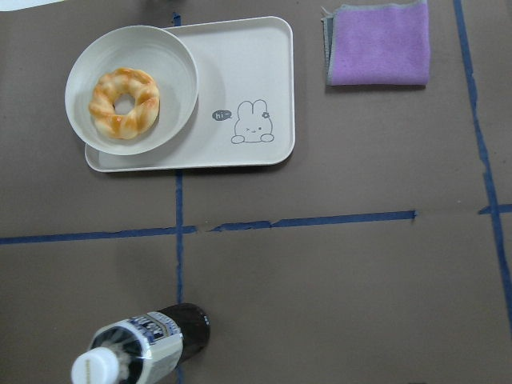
Question: For the purple cloth @ [379, 44] to be kept by the crop, which half of the frame should be trimmed off, right or left? Answer in JSON.
Answer: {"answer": "left"}

Question: If the plate @ [148, 48] were nudged toward the picture's centre line, which way would it travel, right or left? Answer in JSON.
Answer: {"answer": "right"}

Question: Poking the plate @ [148, 48] so it moves away from the image's vertical centre line: left or right side? Answer in JSON.
Answer: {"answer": "right"}

